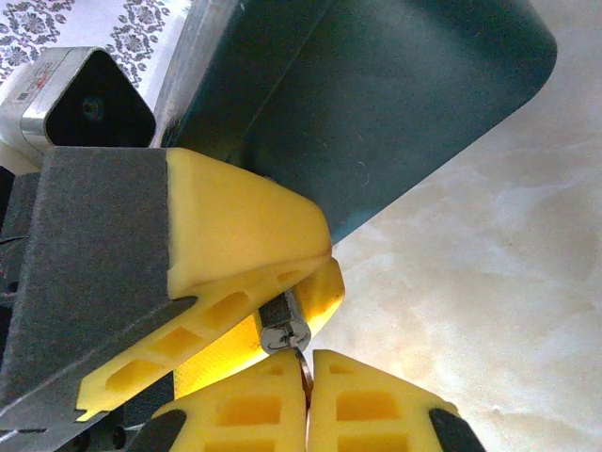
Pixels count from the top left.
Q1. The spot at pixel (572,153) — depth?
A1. About 0.107 m

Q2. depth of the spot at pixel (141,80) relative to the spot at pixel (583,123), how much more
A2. About 0.561 m

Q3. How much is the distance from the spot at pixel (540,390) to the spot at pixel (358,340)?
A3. About 0.063 m

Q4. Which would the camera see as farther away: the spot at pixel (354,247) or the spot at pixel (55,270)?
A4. The spot at pixel (354,247)

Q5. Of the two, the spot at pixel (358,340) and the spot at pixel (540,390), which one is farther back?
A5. The spot at pixel (358,340)

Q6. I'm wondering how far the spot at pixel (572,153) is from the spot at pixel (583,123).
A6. About 0.009 m

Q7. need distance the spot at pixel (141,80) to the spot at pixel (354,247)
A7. About 0.657 m

